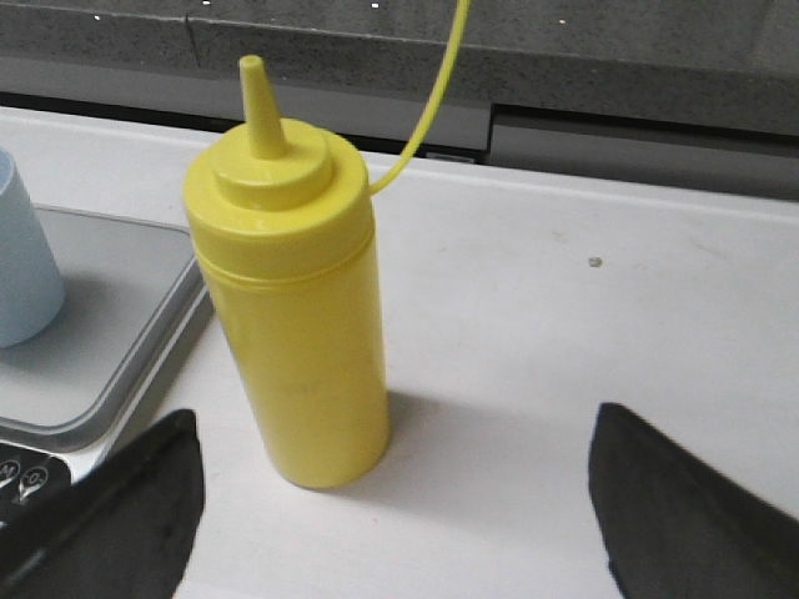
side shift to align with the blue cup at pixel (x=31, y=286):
181 mm to the left
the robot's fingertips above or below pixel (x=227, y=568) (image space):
above
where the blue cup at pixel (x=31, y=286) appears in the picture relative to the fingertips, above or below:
above
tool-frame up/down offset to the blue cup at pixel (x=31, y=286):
35 mm down
